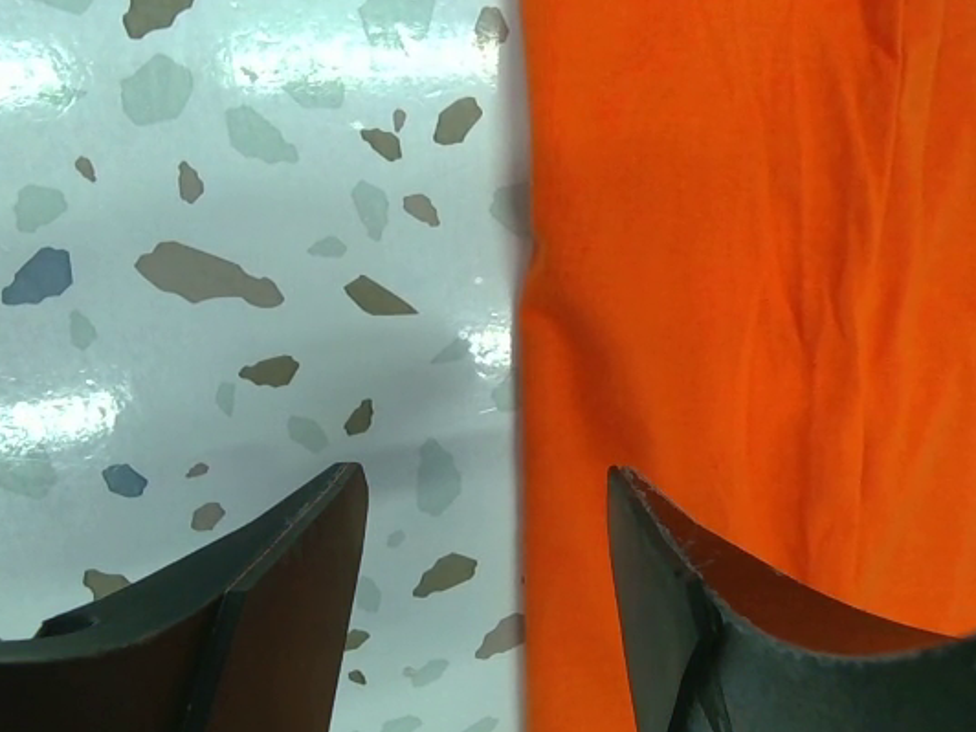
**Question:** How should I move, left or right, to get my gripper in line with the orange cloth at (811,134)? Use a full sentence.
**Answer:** The orange cloth at (811,134) lies to the gripper's right.

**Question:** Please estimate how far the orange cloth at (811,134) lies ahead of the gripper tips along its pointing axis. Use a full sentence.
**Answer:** Only counting the approach direction, the orange cloth at (811,134) is forward of the fingertip plane by 3.9 in.

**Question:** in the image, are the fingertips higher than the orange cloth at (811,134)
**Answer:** No.

